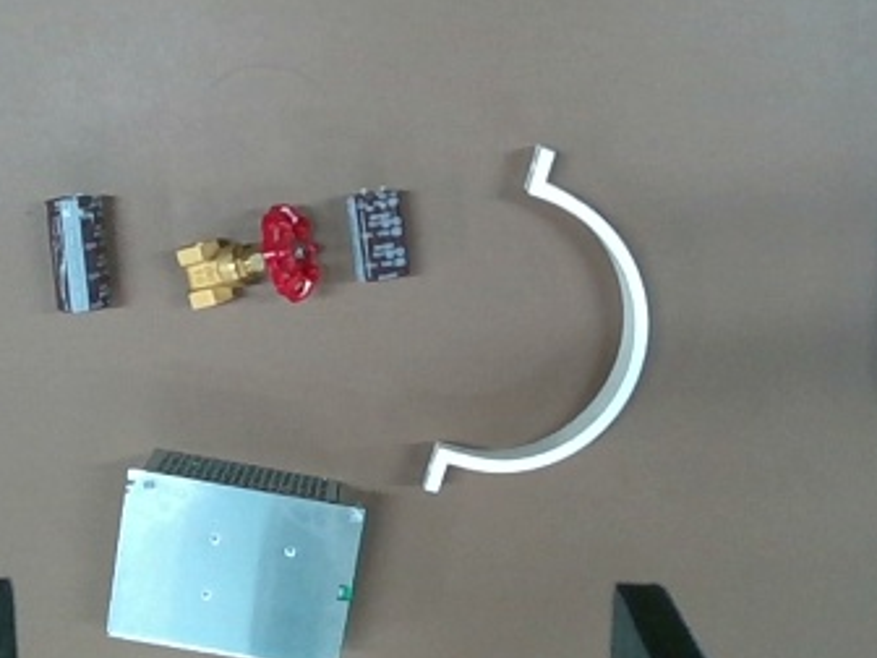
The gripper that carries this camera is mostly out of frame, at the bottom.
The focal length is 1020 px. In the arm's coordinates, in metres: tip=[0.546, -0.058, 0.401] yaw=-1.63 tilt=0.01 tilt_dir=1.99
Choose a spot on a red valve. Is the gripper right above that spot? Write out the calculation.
Red valve: pixel (291, 244)
Spot straight below the gripper: (363, 301)
Gap right in the image: about -0.036 m
Gap up in the image: about 0.036 m
Image right, in the arm's axes = (cos(yaw), sin(yaw)) = (cos(-1.63), sin(-1.63)) = (-0.059, -0.998)
Image up, in the arm's axes = (-sin(yaw), cos(yaw)) = (0.998, -0.059)
Move = gap right * image right + gap up * image up = -0.036 * (-0.059, -0.998) + 0.036 * (0.998, -0.059) = (0.038, 0.034) m
Target = tip + move = (0.546, -0.058) + (0.038, 0.034) = (0.584, -0.024) m
Length of the move = sqrt(0.038^2 + 0.034^2) = 0.051 m
Lined up (within 0.02 m)? 0.051 >= 0.02, so no
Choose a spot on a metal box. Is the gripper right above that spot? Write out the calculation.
Metal box: pixel (238, 552)
Spot straight below the gripper: (363, 301)
Gap right in the image: about -0.069 m
Gap up in the image: about -0.131 m
Image right, in the arm's axes = (cos(yaw), sin(yaw)) = (cos(-1.63), sin(-1.63)) = (-0.059, -0.998)
Image up, in the arm's axes = (-sin(yaw), cos(yaw)) = (0.998, -0.059)
Move = gap right * image right + gap up * image up = -0.069 * (-0.059, -0.998) + (-0.131) * (0.998, -0.059) = (-0.127, 0.077) m
Target = tip + move = (0.546, -0.058) + (-0.127, 0.077) = (0.419, 0.019) m
Length of the move = sqrt((-0.127)^2 + 0.077^2) = 0.149 m
Lined up (within 0.02 m)? 0.149 >= 0.02, so no
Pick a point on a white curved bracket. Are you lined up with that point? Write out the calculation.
White curved bracket: pixel (609, 403)
Spot straight below the gripper: (363, 301)
Gap right in the image: about 0.133 m
Gap up in the image: about -0.055 m
Image right, in the arm's axes = (cos(yaw), sin(yaw)) = (cos(-1.63), sin(-1.63)) = (-0.059, -0.998)
Image up, in the arm's axes = (-sin(yaw), cos(yaw)) = (0.998, -0.059)
Move = gap right * image right + gap up * image up = 0.133 * (-0.059, -0.998) + (-0.055) * (0.998, -0.059) = (-0.063, -0.129) m
Target = tip + move = (0.546, -0.058) + (-0.063, -0.129) = (0.483, -0.187) m
Length of the move = sqrt((-0.063)^2 + (-0.129)^2) = 0.144 m
Lined up (within 0.02 m)? 0.144 >= 0.02, so no
